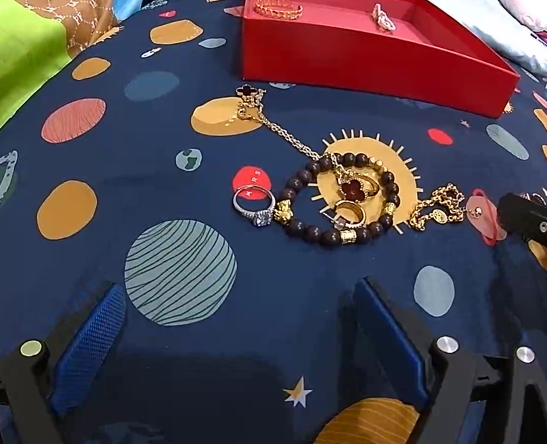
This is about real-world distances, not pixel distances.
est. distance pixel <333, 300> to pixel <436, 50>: 0.19 m.
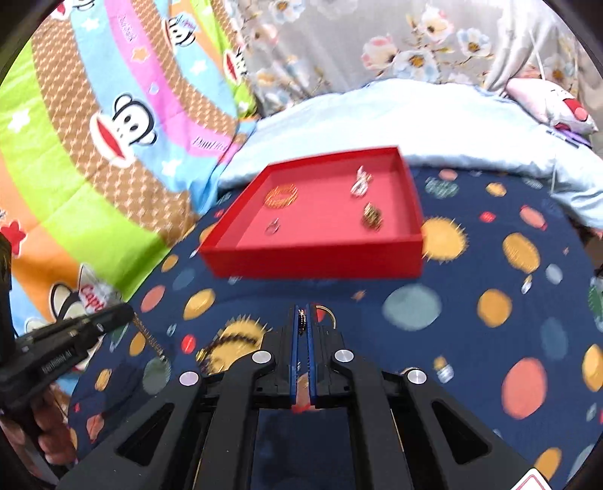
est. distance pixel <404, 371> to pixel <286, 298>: 0.13 m.
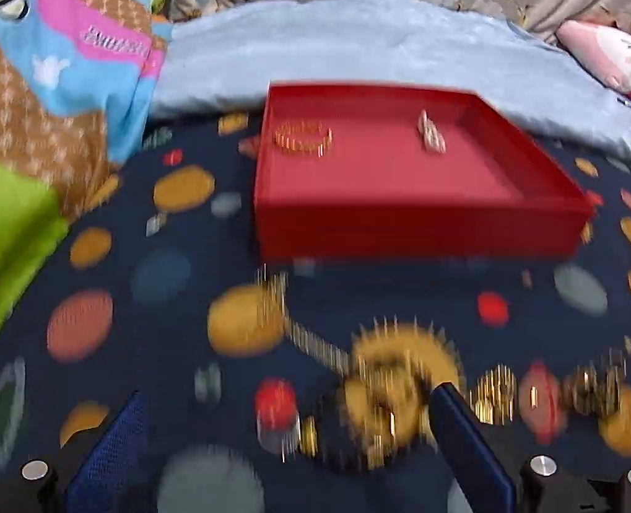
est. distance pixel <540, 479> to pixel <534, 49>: 1.22 m.
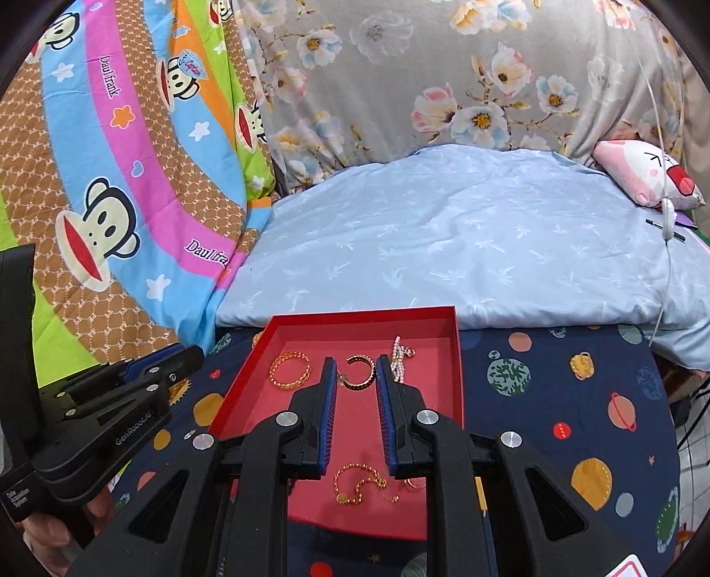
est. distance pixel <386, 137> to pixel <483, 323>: 0.87 m.
